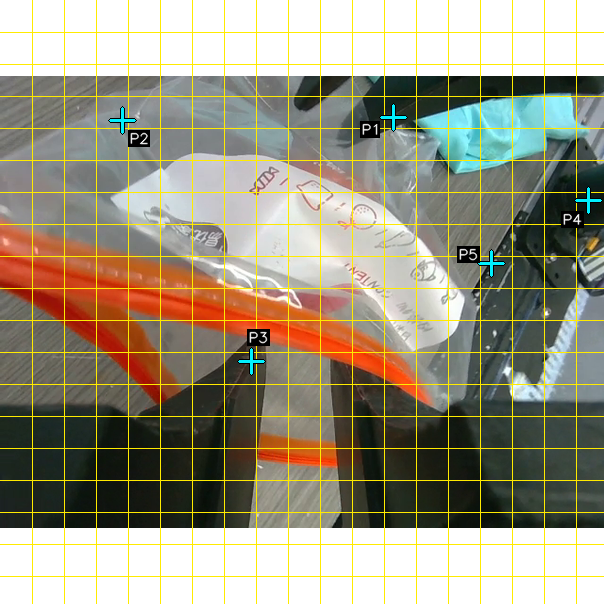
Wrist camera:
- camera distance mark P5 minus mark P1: 6.4 in
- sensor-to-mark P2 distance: 7.8 in
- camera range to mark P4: 14.2 in
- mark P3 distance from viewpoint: 4.7 in
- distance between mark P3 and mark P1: 5.3 in
